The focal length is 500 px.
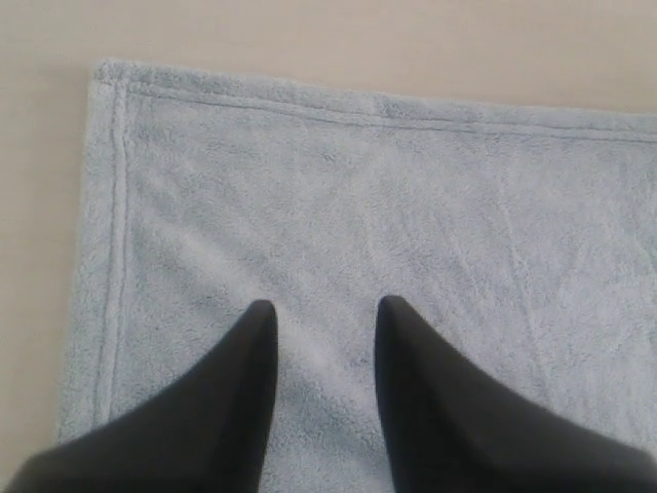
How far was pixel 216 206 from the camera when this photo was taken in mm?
287

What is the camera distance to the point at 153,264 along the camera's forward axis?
0.267 m

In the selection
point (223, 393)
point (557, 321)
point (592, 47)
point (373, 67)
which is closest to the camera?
point (223, 393)

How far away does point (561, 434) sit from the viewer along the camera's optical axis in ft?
0.205

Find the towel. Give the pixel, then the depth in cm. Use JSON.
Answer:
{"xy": [412, 205], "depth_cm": 31.4}

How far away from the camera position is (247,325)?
10.1cm

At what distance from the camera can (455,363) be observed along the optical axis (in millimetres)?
86

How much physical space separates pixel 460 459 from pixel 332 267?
0.752 feet

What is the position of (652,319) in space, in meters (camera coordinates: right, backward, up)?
(0.202, -0.316, -0.060)

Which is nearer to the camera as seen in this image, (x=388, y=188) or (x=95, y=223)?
(x=95, y=223)

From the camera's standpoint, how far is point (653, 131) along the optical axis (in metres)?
0.379

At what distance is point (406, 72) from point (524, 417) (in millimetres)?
318

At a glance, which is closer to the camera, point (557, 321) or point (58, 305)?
point (58, 305)

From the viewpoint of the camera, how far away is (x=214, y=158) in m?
0.299

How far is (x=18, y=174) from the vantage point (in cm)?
27.3

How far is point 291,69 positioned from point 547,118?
186 millimetres

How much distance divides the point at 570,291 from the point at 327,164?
168 millimetres

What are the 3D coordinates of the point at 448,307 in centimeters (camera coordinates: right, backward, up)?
(7.0, -29.2, -4.8)
